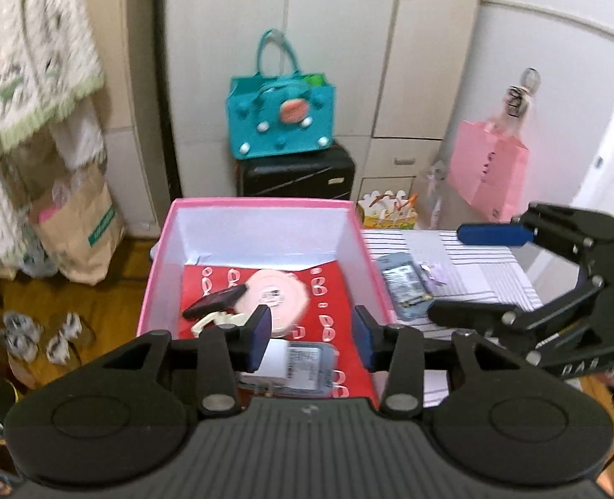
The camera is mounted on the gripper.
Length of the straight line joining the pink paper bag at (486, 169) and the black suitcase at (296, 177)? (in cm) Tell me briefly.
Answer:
Close to 61.6 cm.
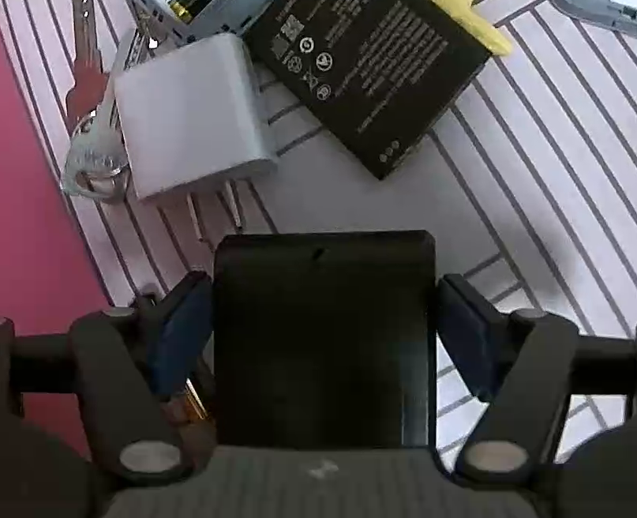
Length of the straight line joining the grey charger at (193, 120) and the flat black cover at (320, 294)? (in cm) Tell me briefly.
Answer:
Close to 6.1 cm.
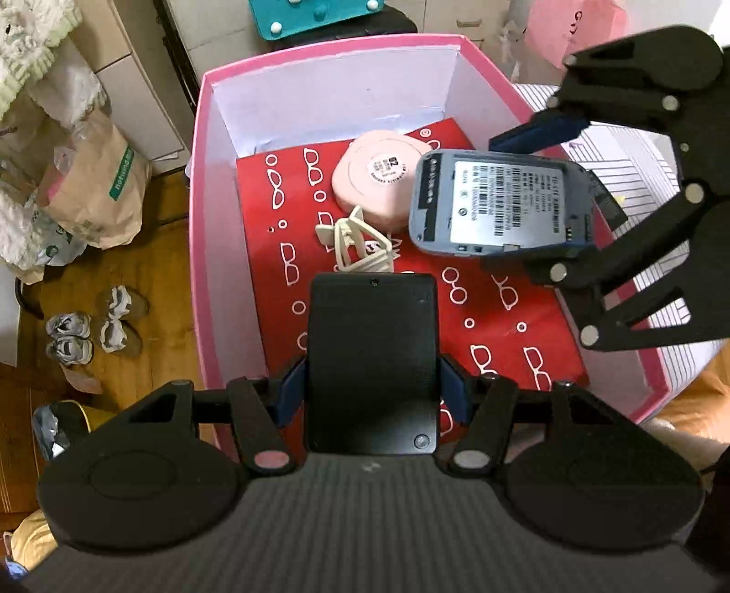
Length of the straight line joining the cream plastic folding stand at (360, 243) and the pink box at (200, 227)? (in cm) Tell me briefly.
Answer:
Close to 9.4 cm.
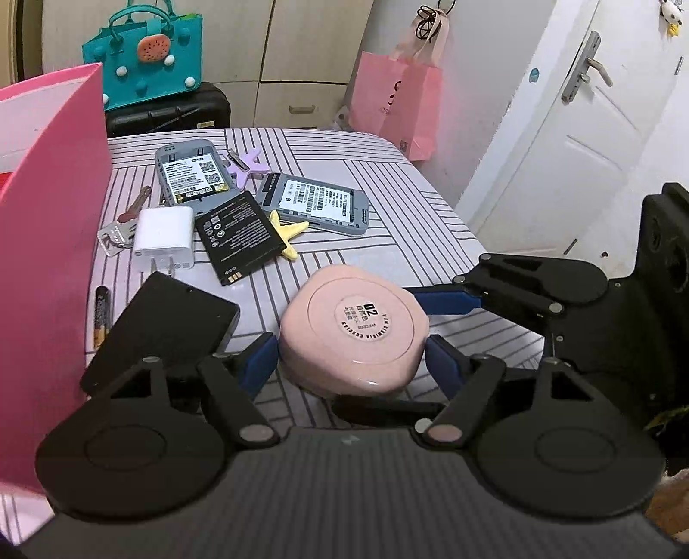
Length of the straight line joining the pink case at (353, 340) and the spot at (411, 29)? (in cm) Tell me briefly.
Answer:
Close to 90.5 cm.
